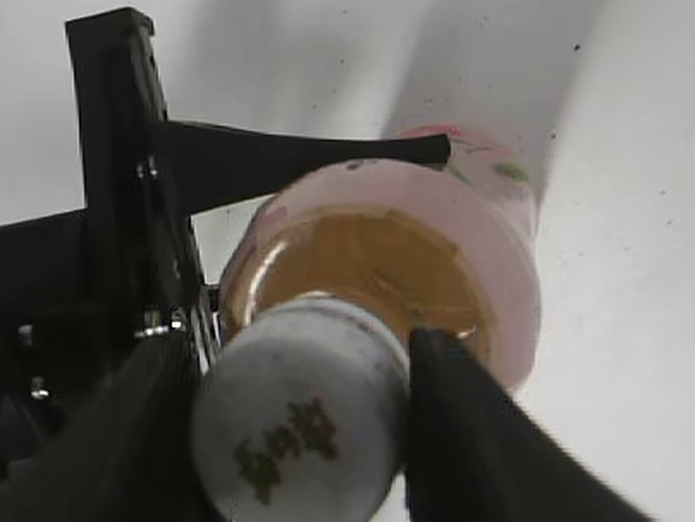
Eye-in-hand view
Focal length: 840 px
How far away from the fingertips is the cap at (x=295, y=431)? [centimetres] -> 1.6 centimeters
